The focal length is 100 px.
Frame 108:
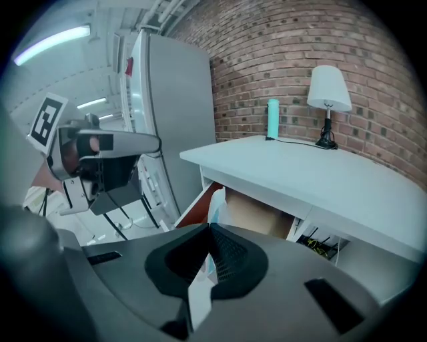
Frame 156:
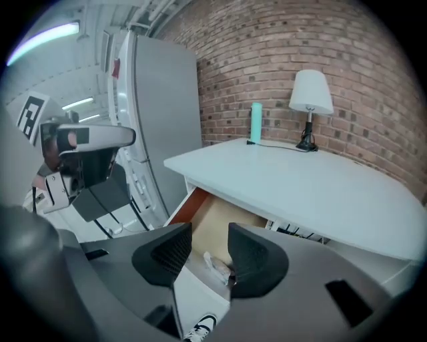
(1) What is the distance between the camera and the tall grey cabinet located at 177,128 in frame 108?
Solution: 568 millimetres
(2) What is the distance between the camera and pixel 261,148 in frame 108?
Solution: 275 millimetres
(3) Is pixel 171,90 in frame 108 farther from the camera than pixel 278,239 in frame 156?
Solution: Yes
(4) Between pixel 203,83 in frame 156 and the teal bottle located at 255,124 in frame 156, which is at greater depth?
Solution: Pixel 203,83 in frame 156
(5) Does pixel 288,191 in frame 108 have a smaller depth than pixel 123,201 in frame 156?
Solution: Yes
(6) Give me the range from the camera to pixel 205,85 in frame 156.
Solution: 682 millimetres
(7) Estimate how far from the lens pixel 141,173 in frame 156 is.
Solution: 598 millimetres
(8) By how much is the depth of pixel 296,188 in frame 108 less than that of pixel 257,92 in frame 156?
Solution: 402 millimetres
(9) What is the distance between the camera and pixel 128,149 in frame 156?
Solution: 698 millimetres
